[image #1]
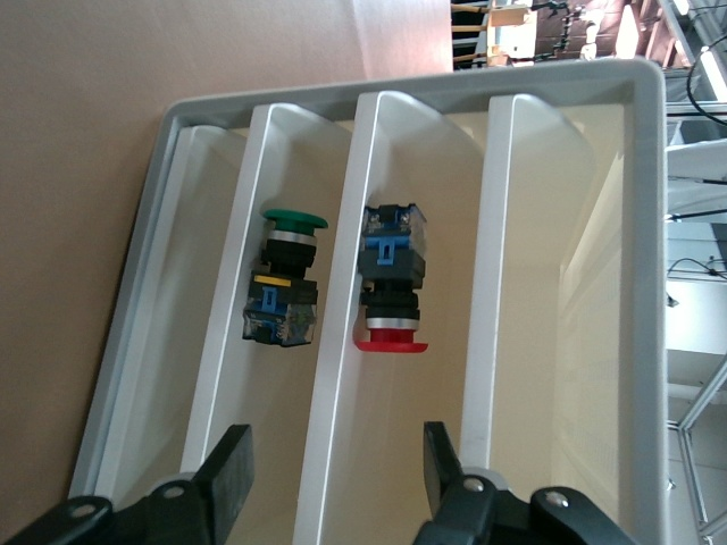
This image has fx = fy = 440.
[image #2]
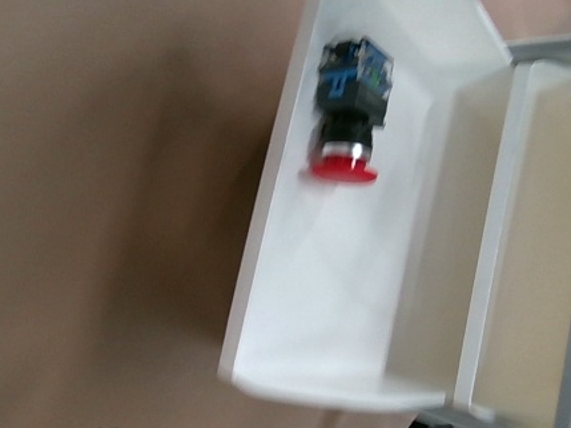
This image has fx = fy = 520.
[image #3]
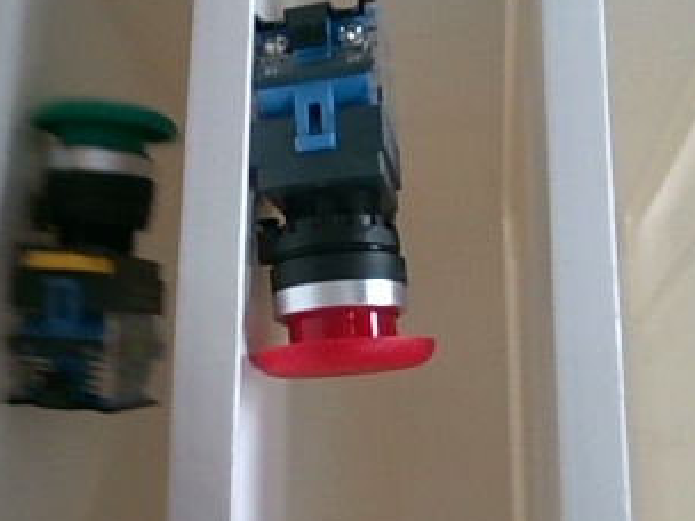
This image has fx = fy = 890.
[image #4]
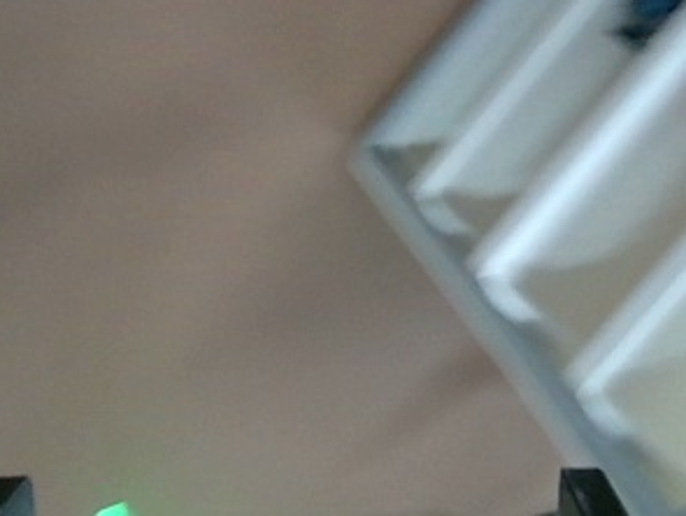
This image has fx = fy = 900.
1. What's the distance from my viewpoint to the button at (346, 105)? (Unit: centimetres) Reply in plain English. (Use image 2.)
The range from the camera to the button at (346, 105) is 29 cm.
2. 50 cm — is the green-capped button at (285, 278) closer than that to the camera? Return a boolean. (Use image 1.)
True
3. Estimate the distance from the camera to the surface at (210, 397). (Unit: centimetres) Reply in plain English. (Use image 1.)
From the lens, the surface at (210, 397) is about 22 cm away.
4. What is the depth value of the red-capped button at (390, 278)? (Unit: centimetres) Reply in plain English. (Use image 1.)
The red-capped button at (390, 278) lies at roughly 22 cm from the camera.
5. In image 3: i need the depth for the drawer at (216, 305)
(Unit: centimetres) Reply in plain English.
The drawer at (216, 305) has a depth from the camera of 16 cm.
